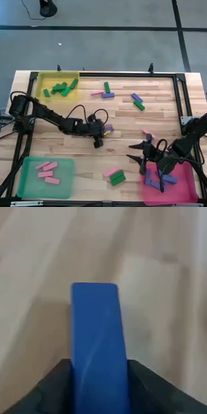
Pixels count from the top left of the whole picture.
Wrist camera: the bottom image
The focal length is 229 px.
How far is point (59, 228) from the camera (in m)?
0.149
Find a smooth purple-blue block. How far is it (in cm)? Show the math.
Location: (96, 358)
Edge pixels: (72, 364), (127, 363)
Size in the image = sqrt((127 - 72)**2 + (364 - 363)**2) = 55 px
Real size ~ 2.3 cm
Distance from the camera = focal length * real size / size in the image = 229 * 2.3 / 55 = 9.6 cm
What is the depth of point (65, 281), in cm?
13.0
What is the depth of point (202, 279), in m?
0.133
